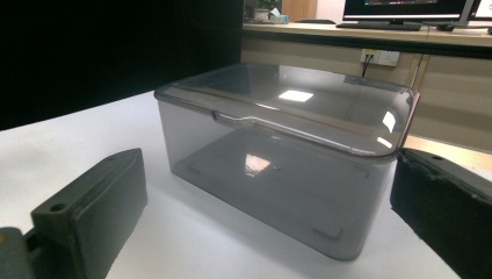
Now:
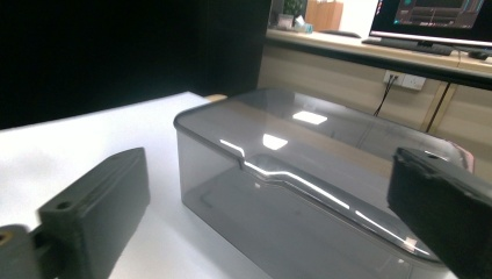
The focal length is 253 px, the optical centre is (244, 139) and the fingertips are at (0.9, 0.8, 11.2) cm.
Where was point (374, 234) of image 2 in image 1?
[331, 148]
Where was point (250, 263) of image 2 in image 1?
[238, 212]
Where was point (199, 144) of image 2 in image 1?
[179, 109]
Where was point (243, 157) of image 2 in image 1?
[218, 110]
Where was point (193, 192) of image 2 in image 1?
[181, 163]
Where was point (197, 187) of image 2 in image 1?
[185, 159]
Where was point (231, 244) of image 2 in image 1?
[220, 201]
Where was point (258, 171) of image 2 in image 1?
[231, 118]
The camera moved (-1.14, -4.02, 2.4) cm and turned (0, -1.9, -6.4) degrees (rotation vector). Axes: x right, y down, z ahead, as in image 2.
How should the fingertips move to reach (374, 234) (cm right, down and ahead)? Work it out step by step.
In image 1: (331, 148)
Lens distortion: small
With the camera's turn undone = (331, 148) rotated by (0, 1.9, 6.4) degrees = (339, 158)
Disparity in y = 158 − 234 = -76 px
Pixels from centre = 158 − 139 = 19 px
Depth = (focal length × move down − pixels from centre × move ahead) ÷ disparity = (253 × (-4.02) − 19 × 2.4) ÷ (-76) = (-1017.06 − 45.6) ÷ (-76) = -1062.66 ÷ (-76) = 14.0 cm
Right of the camera = (x − centre x) × depth ÷ focal length = (374 − 244) × 14.0 ÷ 253 = 7.2 cm
Down from the camera = (y − centre y) × depth ÷ focal length = (234 − 139) × 14.0 ÷ 253 = 5.3 cm
Offset = (right, down, depth) − fingertips = (7.2, 5.3, 14.0) − (0.9, 0.8, 11.2) = (6.3, 4.5, 2.8) cm
Between the fingers? no
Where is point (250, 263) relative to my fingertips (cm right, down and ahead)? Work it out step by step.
In image 1: (238, 212)
Lens distortion: small
With the camera's turn undone = (238, 212) rotated by (0, 1.9, 6.4) degrees = (238, 211)
Disparity in y = 211 − 263 = -52 px
Pixels from centre = 211 − 139 = 72 px
Depth = (focal length × move down − pixels from centre × move ahead) ÷ disparity = (253 × (-4.02) − 72 × 2.4) ÷ (-52) = (-1017.06 − 172.8) ÷ (-52) = -1189.86 ÷ (-52) = 22.9 cm
Right of the camera = (x − centre x) × depth ÷ focal length = (250 − 244) × 22.9 ÷ 253 = 0.5 cm
Down from the camera = (y − centre y) × depth ÷ focal length = (263 − 139) × 22.9 ÷ 253 = 11.2 cm
Offset = (right, down, depth) − fingertips = (0.5, 11.2, 22.9) − (0.9, 0.8, 11.2) = (-0.4, 10.4, 11.7) cm
Between the fingers? no
